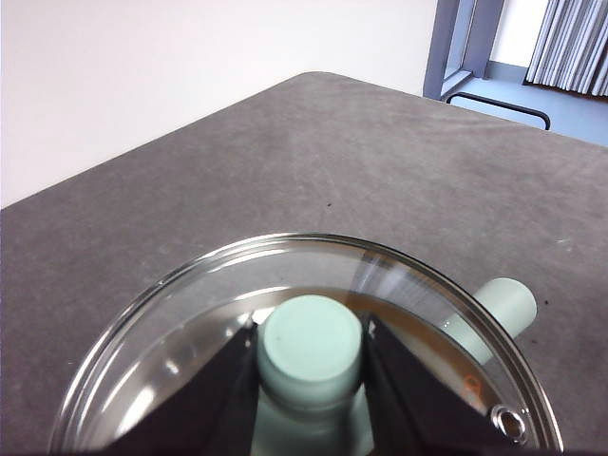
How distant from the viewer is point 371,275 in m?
0.187

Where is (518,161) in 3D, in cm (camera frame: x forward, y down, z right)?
(60.8, -9.5, 29.0)

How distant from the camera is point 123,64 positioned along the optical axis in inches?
21.51

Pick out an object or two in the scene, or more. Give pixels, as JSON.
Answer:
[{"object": "glass", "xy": [191, 324]}]

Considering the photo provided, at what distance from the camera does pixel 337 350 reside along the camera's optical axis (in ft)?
0.353

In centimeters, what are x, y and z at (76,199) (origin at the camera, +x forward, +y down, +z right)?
(51.0, -3.4, -27.6)

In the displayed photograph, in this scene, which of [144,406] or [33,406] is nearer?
[144,406]

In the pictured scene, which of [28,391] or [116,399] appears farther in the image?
[28,391]

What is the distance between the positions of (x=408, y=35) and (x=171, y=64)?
800 millimetres

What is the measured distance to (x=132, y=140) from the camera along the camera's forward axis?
602 millimetres

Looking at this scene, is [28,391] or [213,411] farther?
[28,391]

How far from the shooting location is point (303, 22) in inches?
31.65

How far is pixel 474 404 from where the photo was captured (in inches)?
5.71

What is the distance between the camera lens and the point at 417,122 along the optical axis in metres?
0.703

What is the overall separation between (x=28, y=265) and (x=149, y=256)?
113mm

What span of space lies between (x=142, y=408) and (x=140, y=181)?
17.34 inches

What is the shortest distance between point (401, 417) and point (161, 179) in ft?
1.716

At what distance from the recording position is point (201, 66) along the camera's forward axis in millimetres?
651
